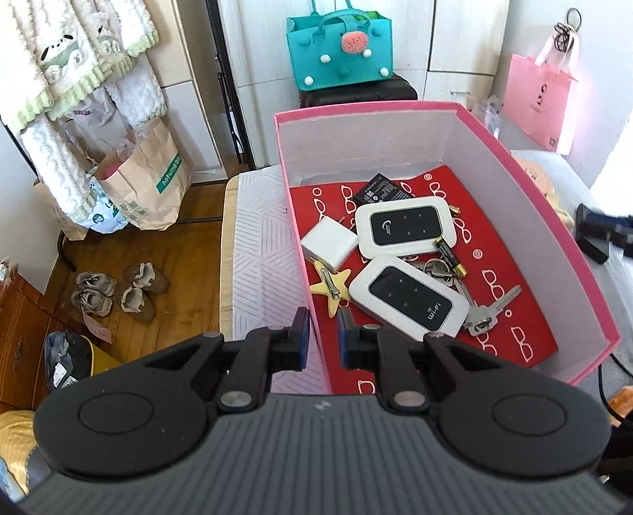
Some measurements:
Roughly how far is the pink box at (513, 166) from the point at (239, 285) in the actual scene in cm? Number only. Don't guess: give 'N/A' if it isn't shown. 28.1
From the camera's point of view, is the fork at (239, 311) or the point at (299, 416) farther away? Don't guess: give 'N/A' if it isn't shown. N/A
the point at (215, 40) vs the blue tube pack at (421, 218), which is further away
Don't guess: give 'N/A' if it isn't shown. N/A
For my depth test, please say which of the point at (208, 227) and the point at (392, 309) is the farther object. point at (208, 227)
Depth reading at the point at (84, 150) in cm? Number only. 100.8
Point to a yellow star clip. Don't guess: give 'N/A' if it isn't shown. (330, 287)
